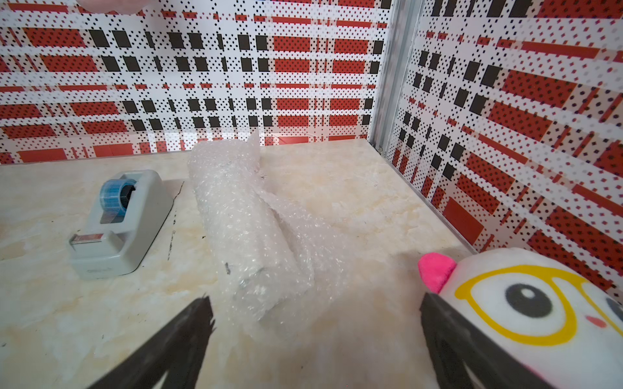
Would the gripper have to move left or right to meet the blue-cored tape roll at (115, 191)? left
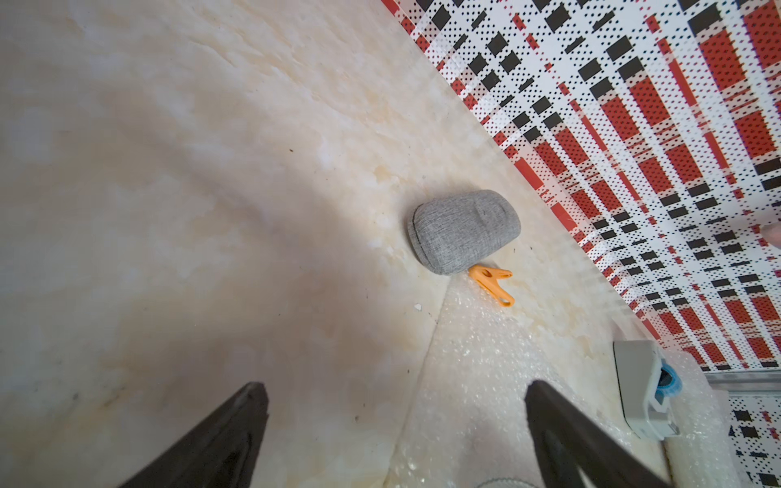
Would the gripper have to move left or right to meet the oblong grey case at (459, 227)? right
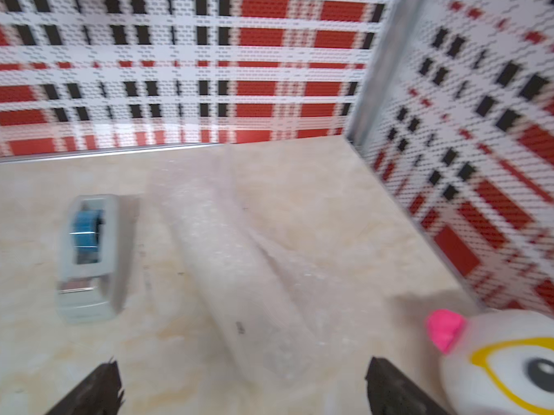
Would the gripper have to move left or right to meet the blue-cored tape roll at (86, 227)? left
